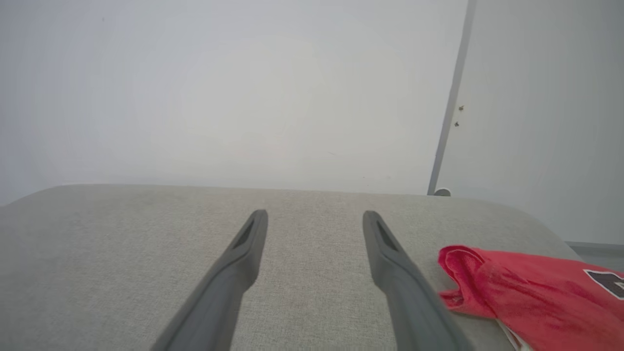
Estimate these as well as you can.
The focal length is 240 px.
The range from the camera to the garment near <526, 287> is 201 millimetres.
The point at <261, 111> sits 592 millimetres from the camera.
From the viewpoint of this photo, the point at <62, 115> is 638 millimetres away.
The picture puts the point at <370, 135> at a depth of 592 millimetres.
